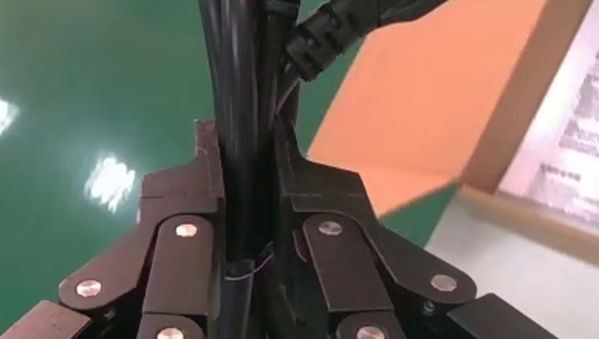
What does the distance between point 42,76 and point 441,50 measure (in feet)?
5.428

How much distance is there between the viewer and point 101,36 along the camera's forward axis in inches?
74.89

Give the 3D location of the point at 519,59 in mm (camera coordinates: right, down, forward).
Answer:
(146, -75, 479)

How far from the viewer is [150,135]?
66.72 inches

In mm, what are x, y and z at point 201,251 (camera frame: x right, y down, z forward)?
(-17, 14, 114)

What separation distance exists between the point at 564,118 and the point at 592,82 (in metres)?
0.030

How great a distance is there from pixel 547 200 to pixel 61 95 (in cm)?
166.3

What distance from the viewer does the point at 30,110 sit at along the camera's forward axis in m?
1.907

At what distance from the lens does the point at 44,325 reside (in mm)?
96

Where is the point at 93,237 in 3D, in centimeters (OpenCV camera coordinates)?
(-51.9, 17.2, 164.8)

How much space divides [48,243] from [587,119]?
1.500 meters

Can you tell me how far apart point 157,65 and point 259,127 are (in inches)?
66.48

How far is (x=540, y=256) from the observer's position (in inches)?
18.19

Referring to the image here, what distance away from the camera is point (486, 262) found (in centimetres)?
47.5

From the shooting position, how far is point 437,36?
575 mm

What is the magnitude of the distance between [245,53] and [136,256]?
0.169 ft

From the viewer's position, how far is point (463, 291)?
0.110 metres

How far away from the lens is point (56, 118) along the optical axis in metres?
1.853
